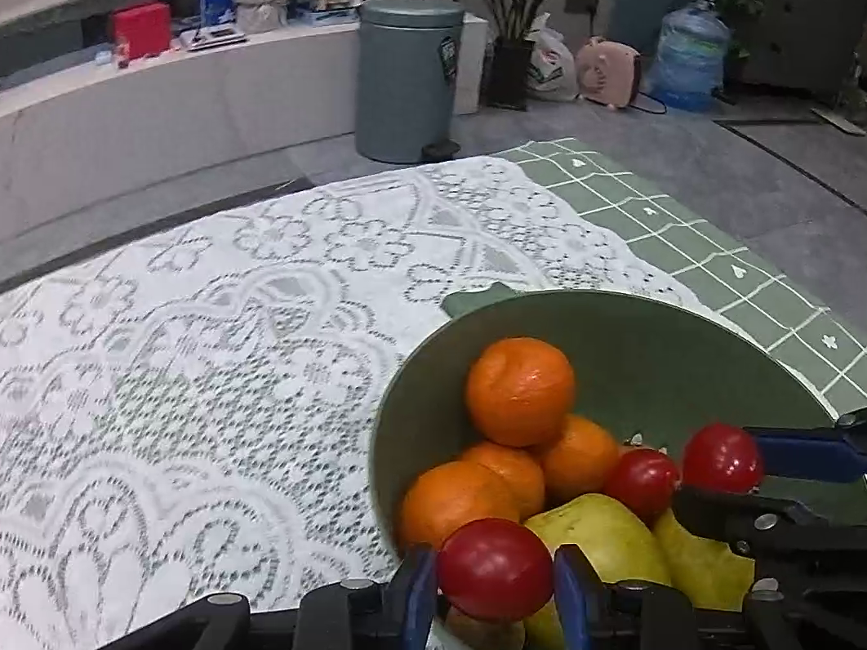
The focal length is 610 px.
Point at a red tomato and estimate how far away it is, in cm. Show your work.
Location: (491, 568)
Endpoints: (494, 518), (494, 621)
Size in the image = 621 - 518 = 103 px
Actual size ≈ 2.7 cm
Depth = focal length · actual size / size in the image = 610 · 2.7 / 103 = 16.0 cm
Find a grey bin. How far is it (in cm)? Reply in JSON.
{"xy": [410, 37], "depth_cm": 116.4}
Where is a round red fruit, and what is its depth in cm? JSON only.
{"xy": [723, 457], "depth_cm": 20.0}
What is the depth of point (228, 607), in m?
0.091
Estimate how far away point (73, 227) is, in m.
1.099
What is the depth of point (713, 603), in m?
0.218
